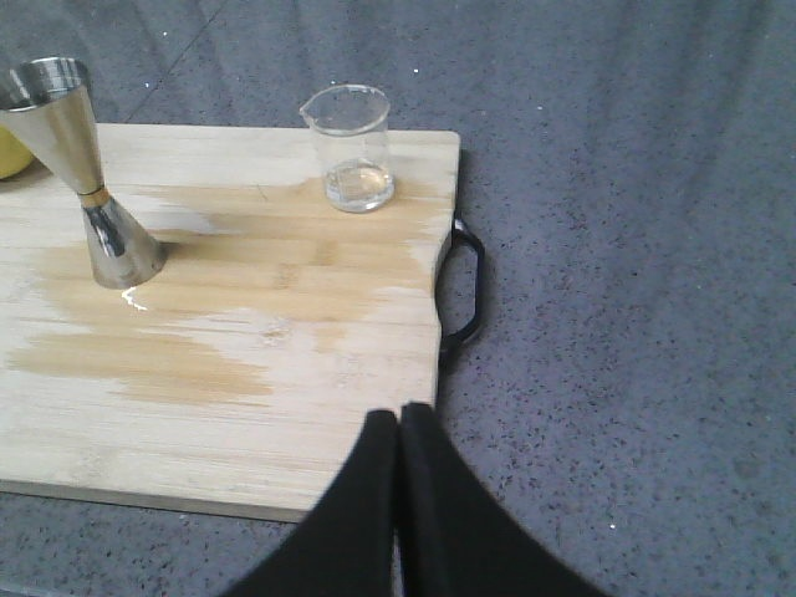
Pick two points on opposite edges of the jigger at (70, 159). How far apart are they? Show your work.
Real span ~ 12.1 cm
Endpoints: (29, 62), (125, 288)
Span in pixels = sqrt((125 - 29)**2 + (288 - 62)**2) = 246 px
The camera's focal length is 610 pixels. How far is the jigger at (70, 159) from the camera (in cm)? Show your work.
Distance = focal length * real span / span in pixels = 610 * 12.1 / 246 = 30.0 cm
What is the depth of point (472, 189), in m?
0.412
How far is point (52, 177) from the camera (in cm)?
41.9
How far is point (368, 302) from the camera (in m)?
0.324
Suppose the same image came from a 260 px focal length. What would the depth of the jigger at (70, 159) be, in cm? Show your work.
Distance = focal length * real span / span in pixels = 260 * 12.1 / 246 = 12.8 cm
